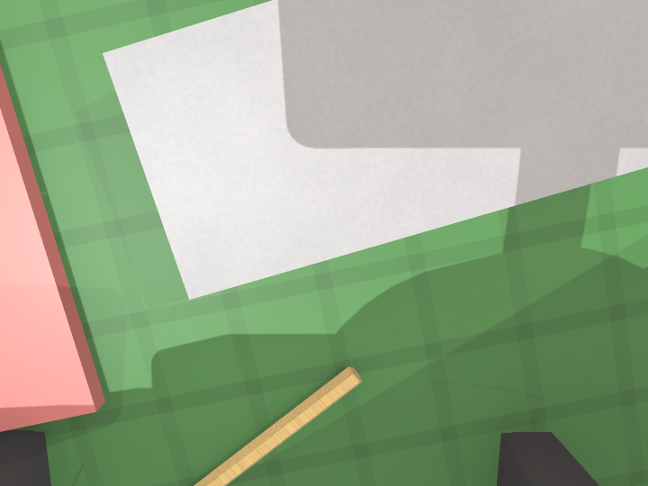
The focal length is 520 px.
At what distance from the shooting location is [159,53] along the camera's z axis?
8.1cm

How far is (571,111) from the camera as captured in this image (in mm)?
83

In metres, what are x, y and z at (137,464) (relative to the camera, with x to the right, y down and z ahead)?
(-0.041, 0.049, 0.116)

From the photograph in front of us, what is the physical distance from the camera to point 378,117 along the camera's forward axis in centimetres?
8.3

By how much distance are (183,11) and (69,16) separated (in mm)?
22

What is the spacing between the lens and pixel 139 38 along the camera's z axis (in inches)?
3.96

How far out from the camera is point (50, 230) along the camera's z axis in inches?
4.19

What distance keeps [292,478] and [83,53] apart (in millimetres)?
99

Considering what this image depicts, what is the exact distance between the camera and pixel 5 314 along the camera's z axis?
4.14 inches

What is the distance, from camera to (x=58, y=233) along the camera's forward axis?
0.351ft

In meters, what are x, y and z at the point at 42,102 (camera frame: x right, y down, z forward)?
(-0.055, -0.028, 0.102)

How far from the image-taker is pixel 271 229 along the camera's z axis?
8.6 cm
